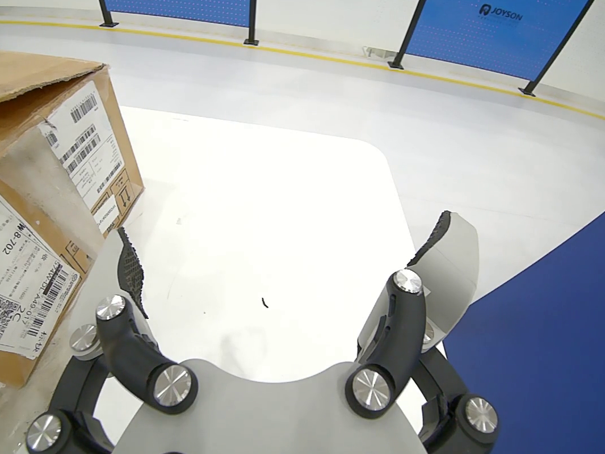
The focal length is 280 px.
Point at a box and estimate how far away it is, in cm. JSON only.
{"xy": [37, 176], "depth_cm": 20.3}
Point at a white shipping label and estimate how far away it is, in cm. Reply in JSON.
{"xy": [78, 132], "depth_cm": 23.9}
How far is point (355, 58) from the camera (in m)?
2.63
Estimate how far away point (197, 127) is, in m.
0.47
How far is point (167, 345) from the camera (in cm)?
25.4
